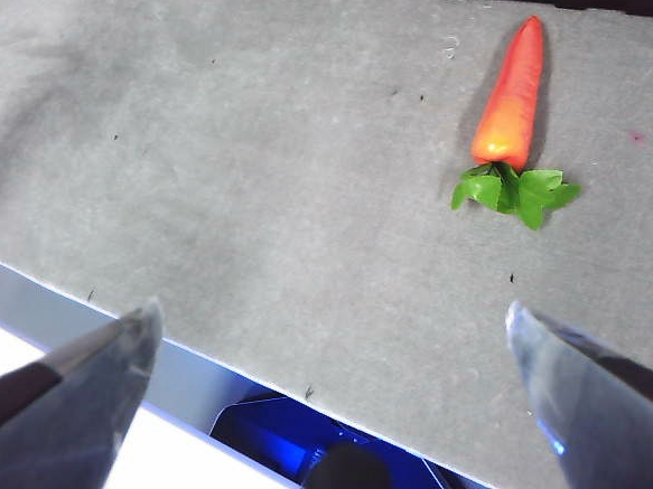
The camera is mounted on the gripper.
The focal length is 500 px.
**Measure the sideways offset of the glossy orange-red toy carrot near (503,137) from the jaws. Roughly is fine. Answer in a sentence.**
I need to move sideways to line up with the glossy orange-red toy carrot, and the move is 11 centimeters to the right.

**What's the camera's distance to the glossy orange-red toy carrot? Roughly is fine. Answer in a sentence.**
The glossy orange-red toy carrot lies at roughly 35 centimeters from the camera.

